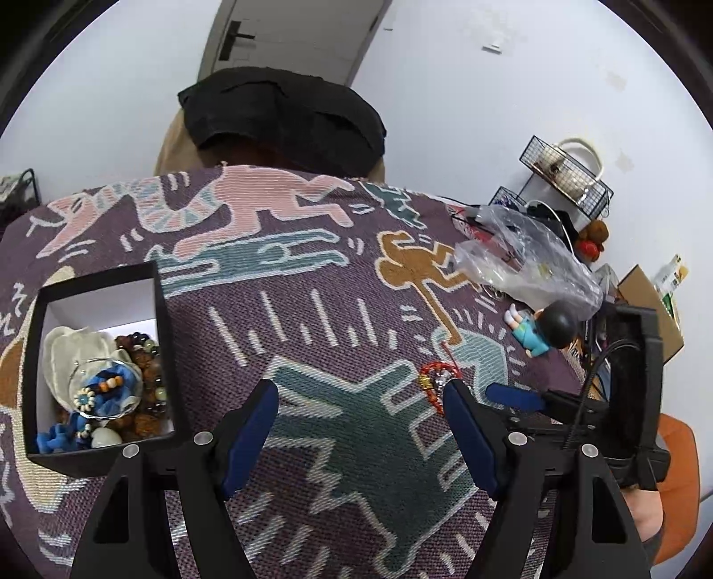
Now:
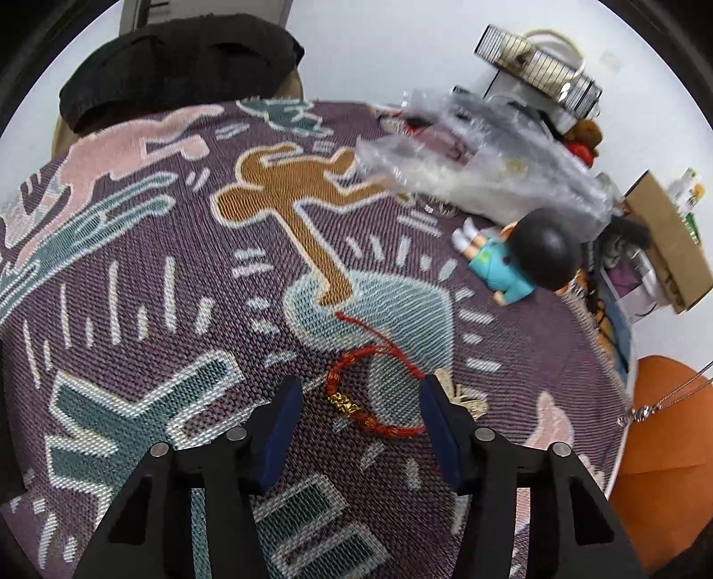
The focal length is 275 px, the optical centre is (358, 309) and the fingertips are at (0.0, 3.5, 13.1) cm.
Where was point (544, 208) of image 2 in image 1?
[560, 300]
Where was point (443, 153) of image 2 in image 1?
[499, 257]
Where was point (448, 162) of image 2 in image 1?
[504, 264]
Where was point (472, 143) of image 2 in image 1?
[519, 251]
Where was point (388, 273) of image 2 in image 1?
[476, 332]
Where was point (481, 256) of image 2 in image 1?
[521, 327]
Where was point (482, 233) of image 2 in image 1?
[520, 313]
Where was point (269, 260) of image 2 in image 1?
[419, 314]
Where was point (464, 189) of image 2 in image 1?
[516, 286]
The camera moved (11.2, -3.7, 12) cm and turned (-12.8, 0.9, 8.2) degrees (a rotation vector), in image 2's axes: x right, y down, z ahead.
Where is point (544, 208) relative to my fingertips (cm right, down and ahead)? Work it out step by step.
Same point in image 1: (560, 300)
Lens distortion: too large to triangulate
Estimated depth ~ 16.1 cm
Right of the camera ~ 13.9 cm
Down from the camera ~ -7.6 cm
From the fingertips = (right, down, depth) - fingertips = (13.9, -7.6, 16.1) - (0.0, 3.5, 13.1) = (13.9, -11.1, 3.0) cm
If I closed now, would that point be between the fingertips? no
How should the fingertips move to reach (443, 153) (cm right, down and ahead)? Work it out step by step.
Same point in image 1: (499, 257)
Lens distortion: too large to triangulate
Estimated depth ~ 24.5 cm
Right of the camera ~ 8.8 cm
Down from the camera ~ -16.4 cm
From the fingertips = (right, down, depth) - fingertips = (8.8, -16.4, 24.5) - (0.0, 3.5, 13.1) = (8.8, -19.9, 11.4) cm
If I closed now, would that point be between the fingertips? no
